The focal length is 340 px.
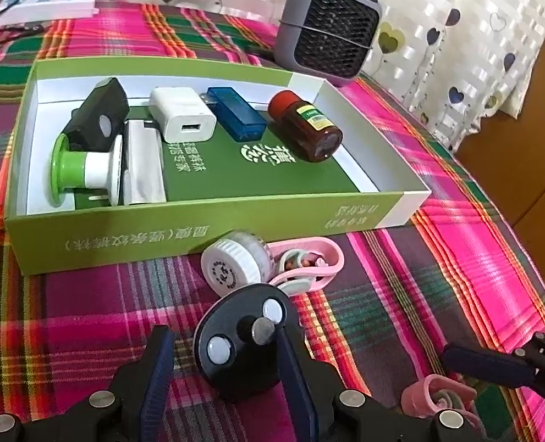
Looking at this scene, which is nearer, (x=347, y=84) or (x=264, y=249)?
(x=264, y=249)

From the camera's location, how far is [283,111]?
9.34 inches

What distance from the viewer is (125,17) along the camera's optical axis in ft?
1.196

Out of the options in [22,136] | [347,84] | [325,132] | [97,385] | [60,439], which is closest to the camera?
[60,439]

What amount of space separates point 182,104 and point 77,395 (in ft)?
0.560

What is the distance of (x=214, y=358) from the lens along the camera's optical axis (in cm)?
10.7

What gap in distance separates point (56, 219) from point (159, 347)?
2.20 inches

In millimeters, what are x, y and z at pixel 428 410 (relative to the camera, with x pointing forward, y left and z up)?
(123, -74, -82)

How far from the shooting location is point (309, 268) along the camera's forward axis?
0.151 meters

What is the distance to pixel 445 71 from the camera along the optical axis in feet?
2.641

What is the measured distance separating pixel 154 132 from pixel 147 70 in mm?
62

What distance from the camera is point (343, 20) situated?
12.83 inches

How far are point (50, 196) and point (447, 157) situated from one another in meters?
0.436

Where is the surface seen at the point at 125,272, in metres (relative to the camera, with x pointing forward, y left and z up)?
(0.132, 0.062, -0.021)

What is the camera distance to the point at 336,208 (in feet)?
0.566

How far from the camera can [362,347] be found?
0.502 feet

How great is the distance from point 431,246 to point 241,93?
19.0cm

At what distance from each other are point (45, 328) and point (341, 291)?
0.141 m

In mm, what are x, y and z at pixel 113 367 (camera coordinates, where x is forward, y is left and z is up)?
(104, 57, -53)

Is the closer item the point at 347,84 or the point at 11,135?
the point at 11,135

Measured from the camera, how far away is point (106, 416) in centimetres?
6.2

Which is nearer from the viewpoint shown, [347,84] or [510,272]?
[510,272]

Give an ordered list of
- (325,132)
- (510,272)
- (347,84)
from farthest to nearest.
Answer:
1. (347,84)
2. (510,272)
3. (325,132)
